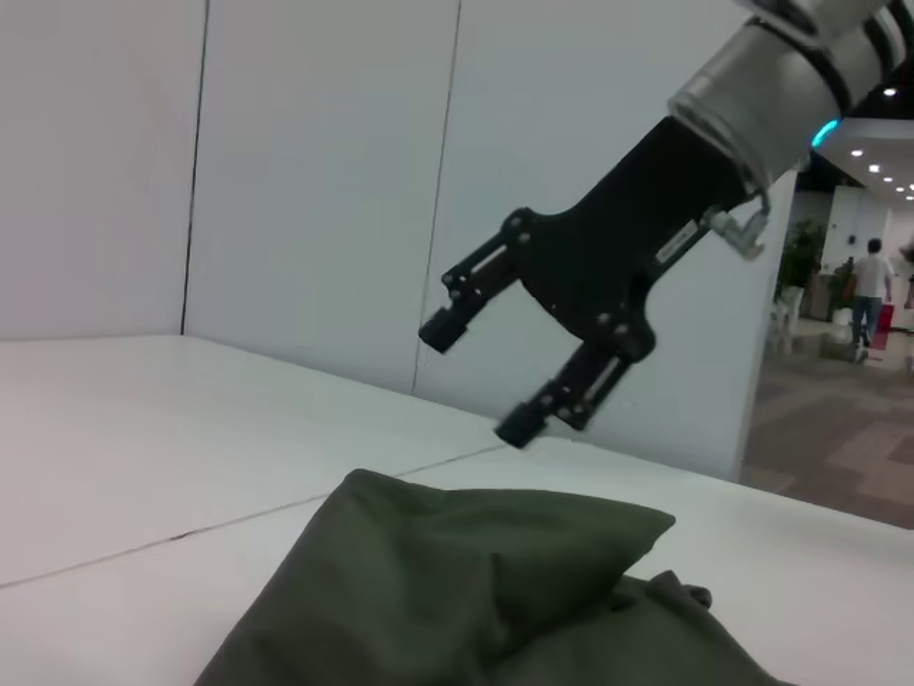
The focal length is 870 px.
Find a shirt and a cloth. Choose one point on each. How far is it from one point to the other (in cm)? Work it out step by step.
Shirt: pixel (871, 272), depth ≈ 564.3 cm
Cloth: pixel (553, 599), depth ≈ 39.6 cm
Gap across the image ≈ 274.2 cm
Depth gap = 564.3 − 39.6 = 524.7 cm
Straight-line distance = √(gap across the image² + depth gap²) = √(274.2² + 524.7²) = 592.0 cm
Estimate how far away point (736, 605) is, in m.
0.54
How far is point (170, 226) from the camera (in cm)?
120.0
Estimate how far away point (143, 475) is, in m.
0.65
